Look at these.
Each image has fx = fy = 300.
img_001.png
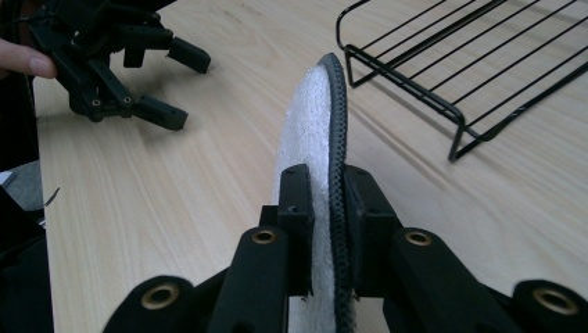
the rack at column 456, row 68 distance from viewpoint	248 mm
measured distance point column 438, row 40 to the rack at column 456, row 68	41 mm
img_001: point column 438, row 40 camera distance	272 mm
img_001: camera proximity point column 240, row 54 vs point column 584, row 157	point column 584, row 157
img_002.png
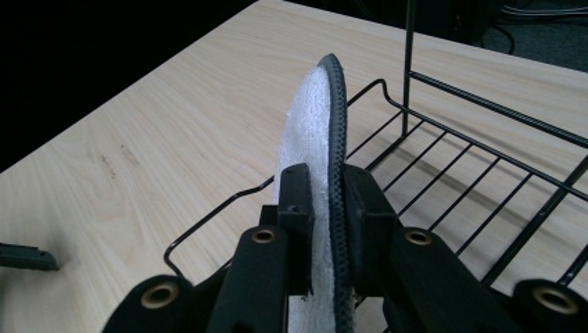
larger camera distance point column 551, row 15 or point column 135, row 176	point column 551, row 15
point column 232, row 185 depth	266 mm
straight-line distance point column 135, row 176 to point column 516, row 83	362 mm
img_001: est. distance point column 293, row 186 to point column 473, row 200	144 mm
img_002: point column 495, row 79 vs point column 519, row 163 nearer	point column 519, row 163
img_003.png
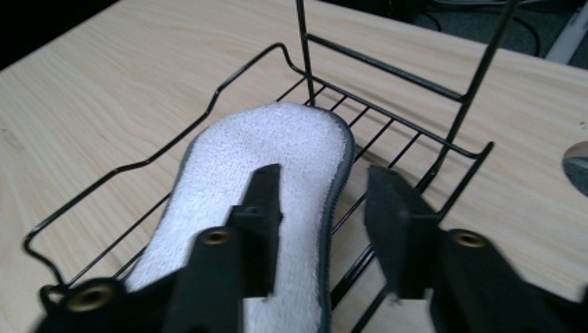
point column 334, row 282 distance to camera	166 mm
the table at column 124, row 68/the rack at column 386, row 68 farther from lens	the table
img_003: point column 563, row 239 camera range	159 mm
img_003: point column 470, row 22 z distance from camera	1431 mm
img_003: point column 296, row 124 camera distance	157 mm
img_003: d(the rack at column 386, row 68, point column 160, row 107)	205 mm
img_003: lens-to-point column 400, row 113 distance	226 mm
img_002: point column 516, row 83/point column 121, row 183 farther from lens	point column 121, row 183
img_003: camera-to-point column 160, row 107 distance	274 mm
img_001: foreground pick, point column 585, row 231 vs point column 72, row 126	point column 585, row 231
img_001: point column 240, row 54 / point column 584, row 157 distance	302 mm
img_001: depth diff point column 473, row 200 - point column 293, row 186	93 mm
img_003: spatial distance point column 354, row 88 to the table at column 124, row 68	245 mm
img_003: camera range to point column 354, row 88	248 mm
